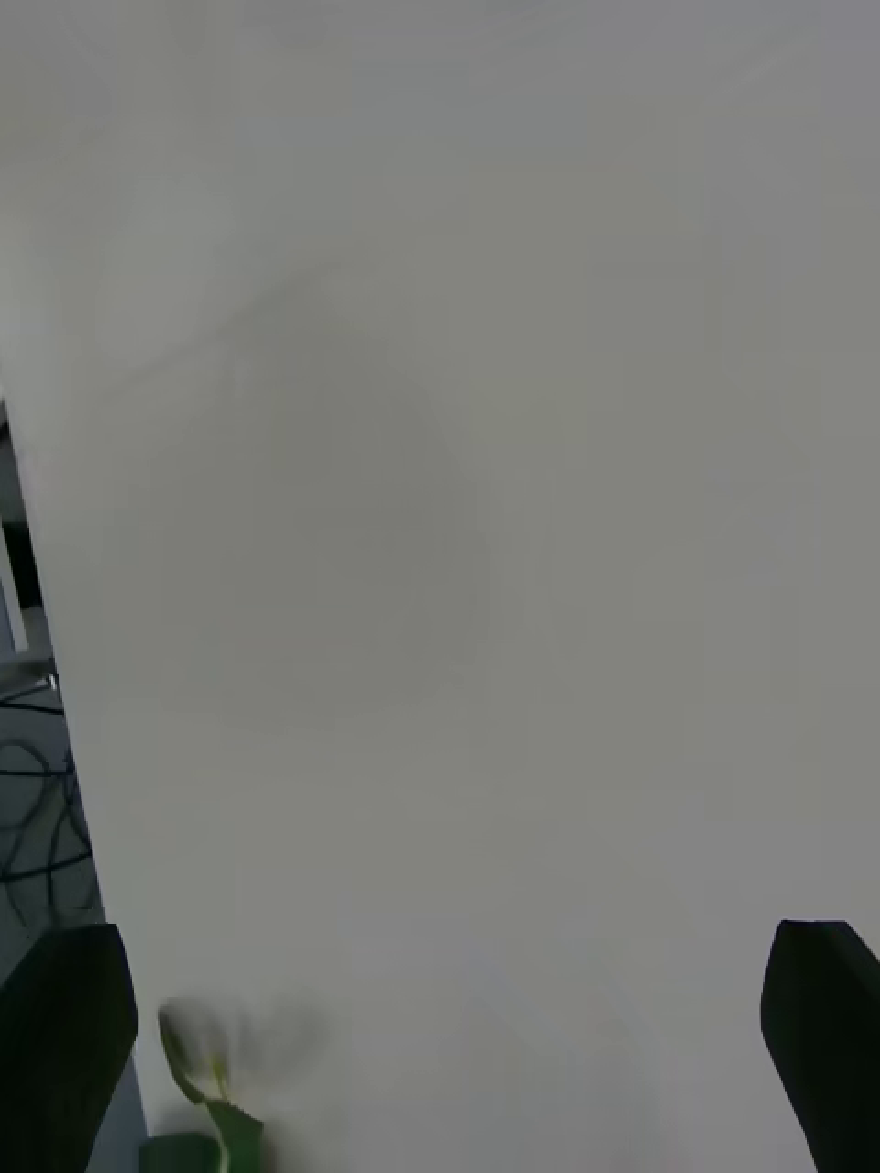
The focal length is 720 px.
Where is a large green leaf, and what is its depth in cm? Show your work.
Pixel: (242, 1139)
Opposite edges: (223, 1139), (263, 1126)
Size in the image = √((263 − 223)² + (1139 − 1126)²) = 42 px
Actual size ≈ 1.9 cm
Depth = focal length × actual size ÷ size in the image = 720 × 1.9 ÷ 42 = 32.6 cm
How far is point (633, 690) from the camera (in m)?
0.27
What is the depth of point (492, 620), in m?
0.29
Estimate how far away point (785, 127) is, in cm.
26.2
